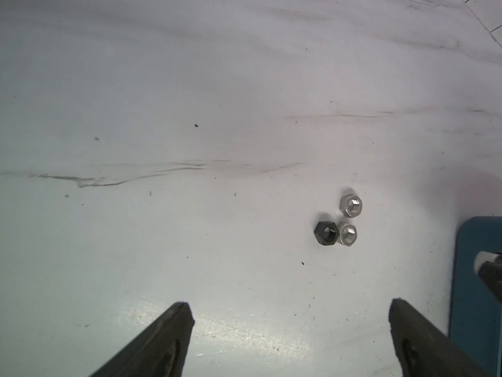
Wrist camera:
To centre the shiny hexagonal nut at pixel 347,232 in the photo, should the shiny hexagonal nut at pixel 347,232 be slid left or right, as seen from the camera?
left
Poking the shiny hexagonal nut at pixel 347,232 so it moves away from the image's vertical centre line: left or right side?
left
